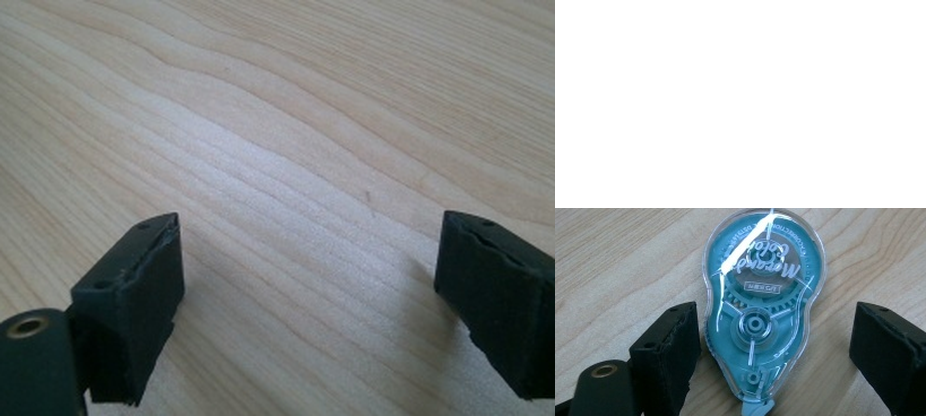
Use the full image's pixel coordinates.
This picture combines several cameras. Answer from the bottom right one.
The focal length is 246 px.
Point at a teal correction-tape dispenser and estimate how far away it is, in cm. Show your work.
Position in the image: (762, 303)
Edges: (705, 321), (809, 321)
Size in the image = 809 − 705 = 104 px
Physical size ≈ 3.7 cm
Depth = focal length × physical size ÷ size in the image = 246 × 3.7 ÷ 104 = 8.8 cm
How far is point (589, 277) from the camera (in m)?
0.11
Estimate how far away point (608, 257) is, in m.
0.11
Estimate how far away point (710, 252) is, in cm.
9.2
